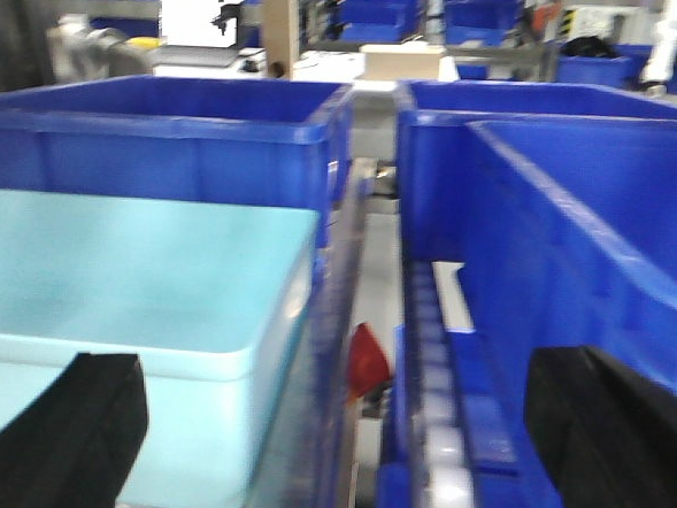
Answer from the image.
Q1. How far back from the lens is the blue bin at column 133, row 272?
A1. 0.538 m

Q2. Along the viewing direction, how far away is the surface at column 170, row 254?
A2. 0.526 m

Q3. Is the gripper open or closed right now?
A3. Open

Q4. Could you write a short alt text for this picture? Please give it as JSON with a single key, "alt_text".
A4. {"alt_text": "A pale turquoise container and several dark blue bins on either side of metal rails, with dark gripper fingers in the lower corners."}

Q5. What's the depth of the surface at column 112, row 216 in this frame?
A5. 0.491 m

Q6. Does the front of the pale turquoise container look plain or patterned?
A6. Plain, no pattern

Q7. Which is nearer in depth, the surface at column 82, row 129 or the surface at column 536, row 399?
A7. the surface at column 536, row 399

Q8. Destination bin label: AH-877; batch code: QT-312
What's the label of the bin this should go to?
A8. AH-877

